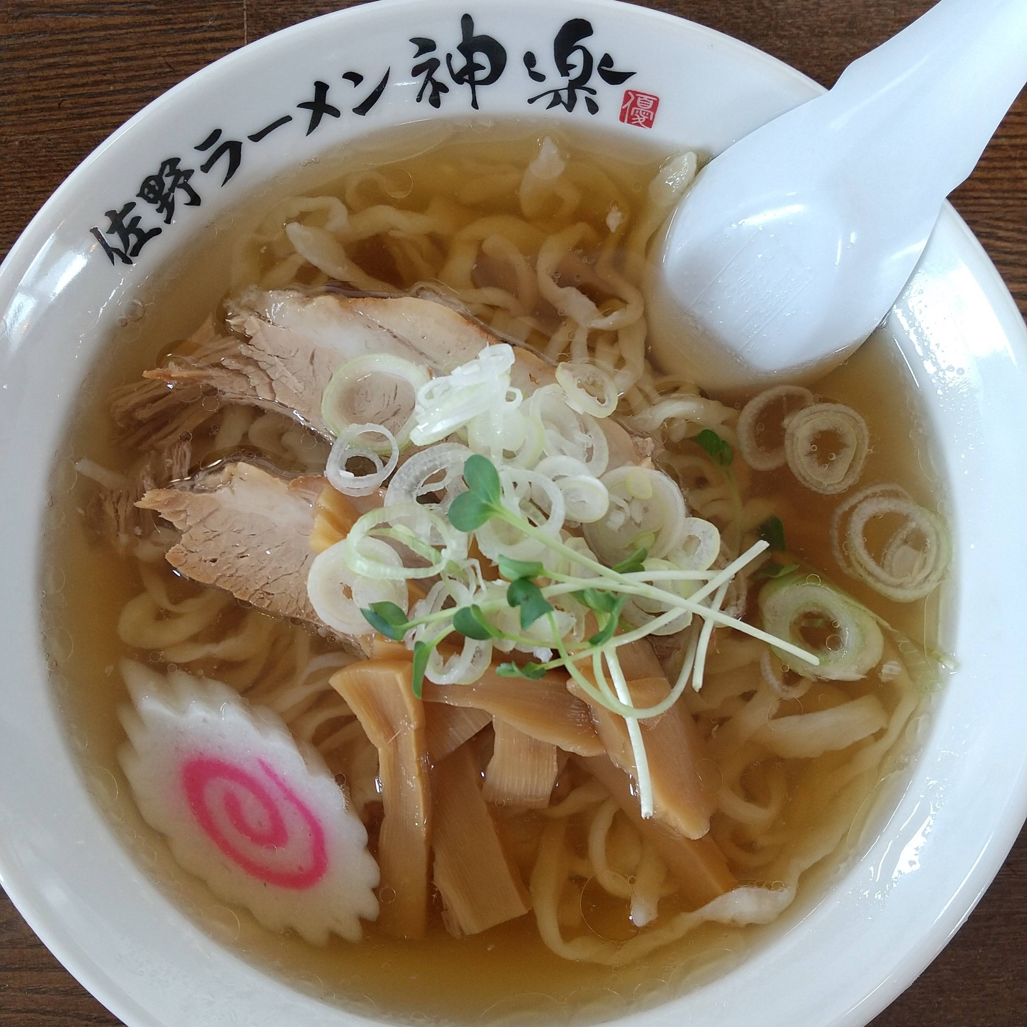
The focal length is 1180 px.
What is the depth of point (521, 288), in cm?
23.2
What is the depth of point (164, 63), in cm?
22.8
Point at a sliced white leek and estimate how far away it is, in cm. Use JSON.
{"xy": [821, 626], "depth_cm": 22.1}
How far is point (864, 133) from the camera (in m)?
0.199
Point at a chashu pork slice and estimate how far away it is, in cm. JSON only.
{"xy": [335, 338], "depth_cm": 21.7}
